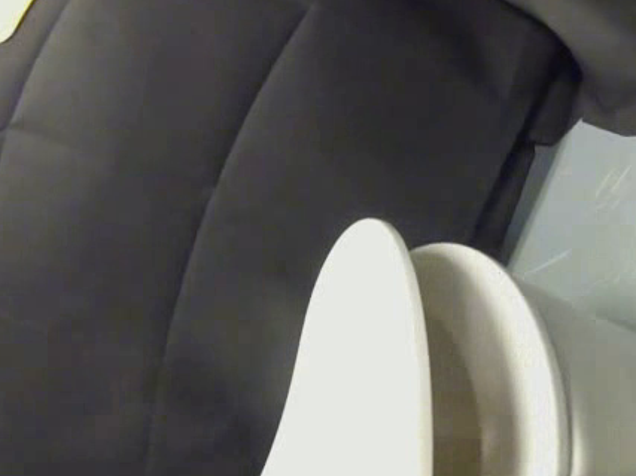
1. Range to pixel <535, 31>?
Roughly 85.8 cm
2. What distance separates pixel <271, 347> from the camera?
Roughly 93.0 cm
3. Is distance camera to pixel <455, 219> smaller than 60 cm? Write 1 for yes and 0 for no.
0
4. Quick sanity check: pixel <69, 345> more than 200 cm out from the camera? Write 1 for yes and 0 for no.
0
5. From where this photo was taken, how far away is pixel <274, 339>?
Roughly 92.7 cm
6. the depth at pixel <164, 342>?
Roughly 85.9 cm
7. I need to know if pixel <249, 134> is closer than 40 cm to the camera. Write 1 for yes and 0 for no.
0
